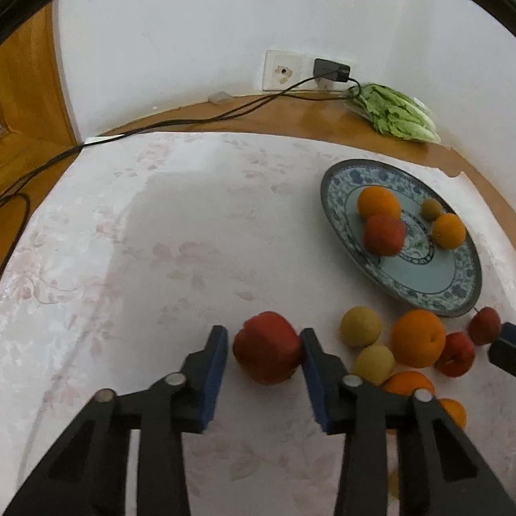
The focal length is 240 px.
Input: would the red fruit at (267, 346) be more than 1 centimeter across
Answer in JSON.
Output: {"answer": true}
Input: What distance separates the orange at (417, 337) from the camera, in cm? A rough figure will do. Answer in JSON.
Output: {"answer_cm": 11}
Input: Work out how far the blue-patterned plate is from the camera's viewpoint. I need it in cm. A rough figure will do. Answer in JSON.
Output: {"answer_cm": 16}
